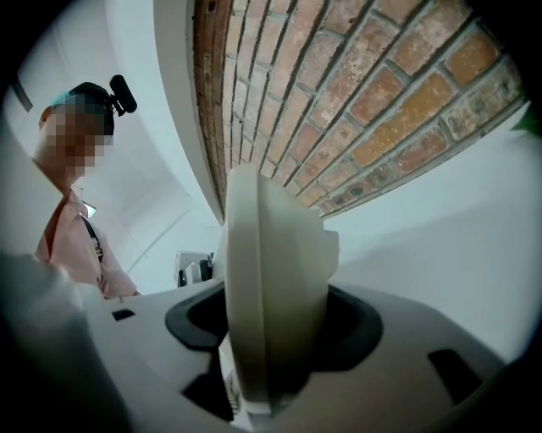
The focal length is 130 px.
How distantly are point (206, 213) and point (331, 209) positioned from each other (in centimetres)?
227.2

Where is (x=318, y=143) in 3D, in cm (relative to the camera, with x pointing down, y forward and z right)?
(-16.2, 25.8, 10.8)

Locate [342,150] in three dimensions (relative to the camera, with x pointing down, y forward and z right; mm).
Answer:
(-134, 232, 152)

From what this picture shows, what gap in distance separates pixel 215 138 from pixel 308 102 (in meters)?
0.49

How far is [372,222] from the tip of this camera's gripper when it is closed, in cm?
26.4

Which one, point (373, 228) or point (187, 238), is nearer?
point (373, 228)

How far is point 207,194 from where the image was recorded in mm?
1008

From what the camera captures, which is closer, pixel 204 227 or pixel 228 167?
pixel 228 167

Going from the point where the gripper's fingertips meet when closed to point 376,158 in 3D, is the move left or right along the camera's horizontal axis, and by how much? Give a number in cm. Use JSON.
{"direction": "right", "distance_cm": 21.1}

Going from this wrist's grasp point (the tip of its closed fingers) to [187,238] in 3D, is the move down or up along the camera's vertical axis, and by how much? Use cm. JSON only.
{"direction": "down", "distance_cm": 38.0}

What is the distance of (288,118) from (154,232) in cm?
278.8

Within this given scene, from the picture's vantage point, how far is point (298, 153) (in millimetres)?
315

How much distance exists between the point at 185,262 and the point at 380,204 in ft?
1.31

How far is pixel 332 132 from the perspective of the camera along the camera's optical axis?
21.8cm

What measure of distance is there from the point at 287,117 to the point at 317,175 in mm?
165

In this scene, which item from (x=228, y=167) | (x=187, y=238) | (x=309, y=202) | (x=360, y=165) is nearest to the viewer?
(x=360, y=165)

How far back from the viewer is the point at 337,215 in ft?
1.21

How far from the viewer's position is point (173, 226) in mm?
2018

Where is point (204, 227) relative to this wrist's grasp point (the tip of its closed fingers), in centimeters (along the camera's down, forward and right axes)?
(18.6, 204.1, -117.6)

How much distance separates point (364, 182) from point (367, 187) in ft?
0.04

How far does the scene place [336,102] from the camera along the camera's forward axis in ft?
0.56

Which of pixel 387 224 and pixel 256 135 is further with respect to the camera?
pixel 256 135

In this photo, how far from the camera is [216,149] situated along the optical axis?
0.59m

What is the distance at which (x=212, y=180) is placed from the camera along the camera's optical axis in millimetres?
1013

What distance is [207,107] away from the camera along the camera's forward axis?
1.296 ft

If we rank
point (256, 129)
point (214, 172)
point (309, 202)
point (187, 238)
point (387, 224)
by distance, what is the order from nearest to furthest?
point (387, 224) < point (256, 129) < point (309, 202) < point (214, 172) < point (187, 238)

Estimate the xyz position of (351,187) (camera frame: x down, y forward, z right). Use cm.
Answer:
(-6.6, 27.4, 19.6)
